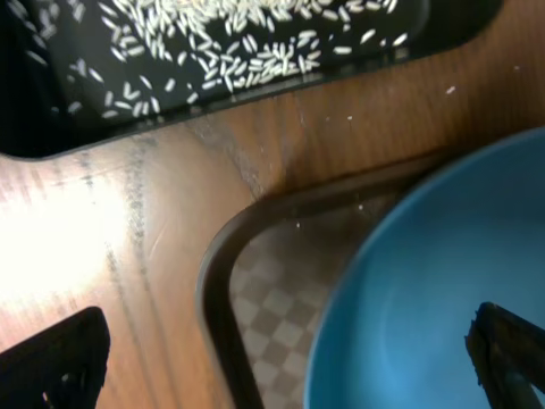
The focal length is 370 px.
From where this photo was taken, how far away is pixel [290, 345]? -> 0.183 m
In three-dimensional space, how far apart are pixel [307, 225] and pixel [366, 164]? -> 0.039 m
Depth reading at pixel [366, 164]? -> 0.167 m
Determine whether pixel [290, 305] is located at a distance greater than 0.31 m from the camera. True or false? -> false
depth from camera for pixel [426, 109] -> 0.164 m
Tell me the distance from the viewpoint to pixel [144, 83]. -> 0.156 m
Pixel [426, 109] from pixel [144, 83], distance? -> 0.124 m
